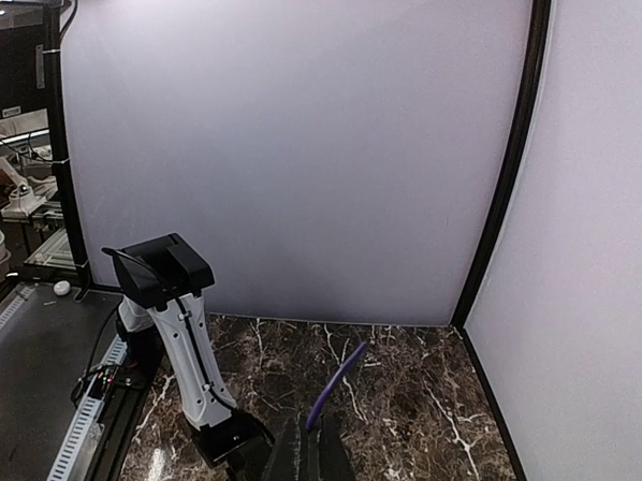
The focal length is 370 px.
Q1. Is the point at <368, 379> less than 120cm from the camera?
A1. yes

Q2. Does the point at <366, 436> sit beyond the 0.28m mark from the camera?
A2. yes

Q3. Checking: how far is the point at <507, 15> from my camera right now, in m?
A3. 0.592m, roughly.

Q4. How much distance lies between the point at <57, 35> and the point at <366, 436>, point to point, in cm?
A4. Straight line: 101.5cm.

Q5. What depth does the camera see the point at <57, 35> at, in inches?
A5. Estimated at 21.7in.

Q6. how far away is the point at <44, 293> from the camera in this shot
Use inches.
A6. I'd estimate 31.3in.

